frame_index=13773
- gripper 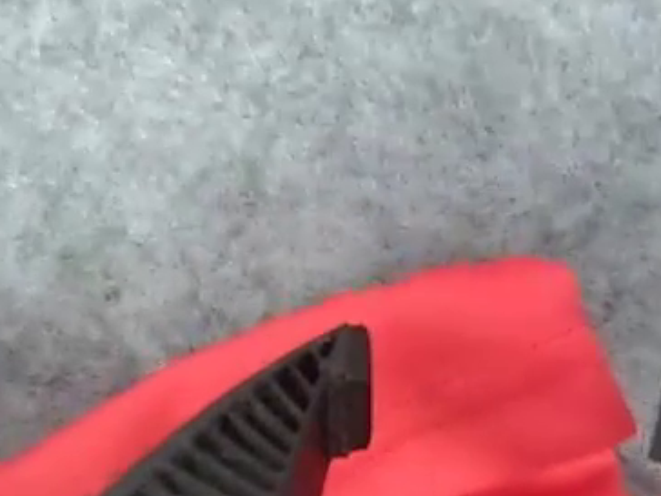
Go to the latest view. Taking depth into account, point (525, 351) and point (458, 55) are 5.4 cm apart.
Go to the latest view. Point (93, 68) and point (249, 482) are 8.8 cm apart.
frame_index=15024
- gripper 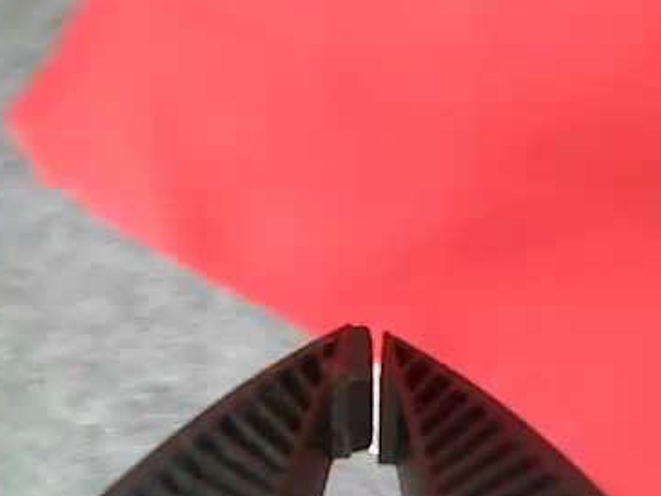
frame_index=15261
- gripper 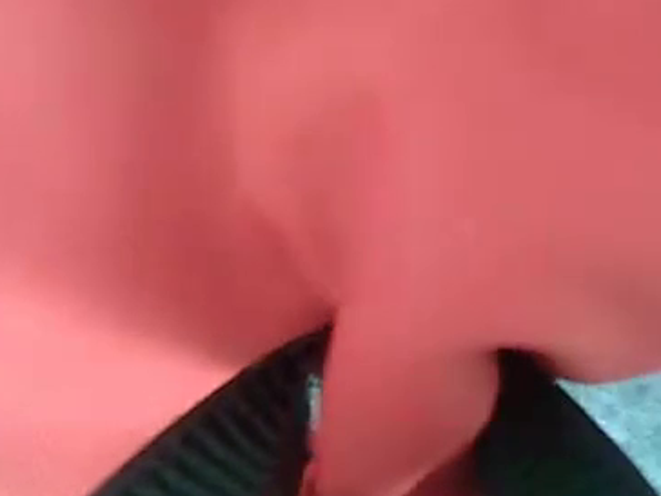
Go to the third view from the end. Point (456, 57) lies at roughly 14.3 cm from the camera.
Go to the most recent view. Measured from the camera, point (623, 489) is 9.3 cm away.
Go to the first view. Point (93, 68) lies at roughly 15.5 cm from the camera.
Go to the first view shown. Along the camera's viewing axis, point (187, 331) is 16.0 cm out.
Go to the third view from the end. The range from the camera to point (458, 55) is 14.3 cm.
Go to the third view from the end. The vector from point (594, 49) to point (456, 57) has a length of 2.4 cm.
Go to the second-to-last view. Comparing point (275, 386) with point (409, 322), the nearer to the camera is point (275, 386).
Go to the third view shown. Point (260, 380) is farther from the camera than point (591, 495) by 2.3 cm.
